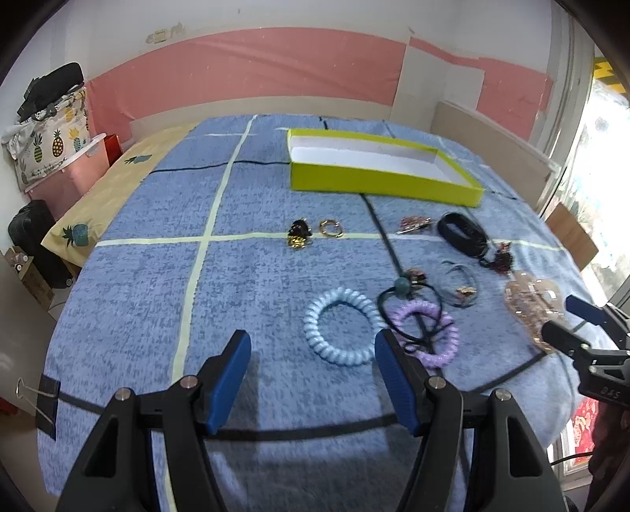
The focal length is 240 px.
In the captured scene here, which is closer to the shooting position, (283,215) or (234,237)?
(234,237)

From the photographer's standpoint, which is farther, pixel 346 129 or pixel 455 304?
pixel 346 129

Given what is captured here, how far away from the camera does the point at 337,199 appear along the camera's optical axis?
255 mm

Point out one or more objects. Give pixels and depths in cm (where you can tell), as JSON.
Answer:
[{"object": "purple coil band", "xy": [429, 333]}, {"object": "yellow-green tray", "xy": [378, 182], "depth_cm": 25.6}, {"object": "light blue coil band", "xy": [340, 332]}, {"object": "pineapple-print bag", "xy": [47, 138]}]

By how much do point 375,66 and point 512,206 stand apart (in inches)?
49.92

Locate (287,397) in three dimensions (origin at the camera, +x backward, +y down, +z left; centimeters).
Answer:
(-11.6, 6.8, 1.3)

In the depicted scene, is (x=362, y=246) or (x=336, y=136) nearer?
(x=362, y=246)

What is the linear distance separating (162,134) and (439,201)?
5.253 feet

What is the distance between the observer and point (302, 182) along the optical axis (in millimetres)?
251

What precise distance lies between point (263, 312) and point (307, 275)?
4.4cm

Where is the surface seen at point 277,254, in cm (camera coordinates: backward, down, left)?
(-19.1, -1.3, 2.7)

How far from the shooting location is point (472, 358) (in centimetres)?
13.7

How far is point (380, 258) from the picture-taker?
19.9 centimetres

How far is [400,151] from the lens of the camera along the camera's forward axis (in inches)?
14.59

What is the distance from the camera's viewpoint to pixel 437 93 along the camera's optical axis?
108.9 cm

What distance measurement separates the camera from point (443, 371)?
0.132 meters

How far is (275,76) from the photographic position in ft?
3.428

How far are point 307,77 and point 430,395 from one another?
5.017 ft
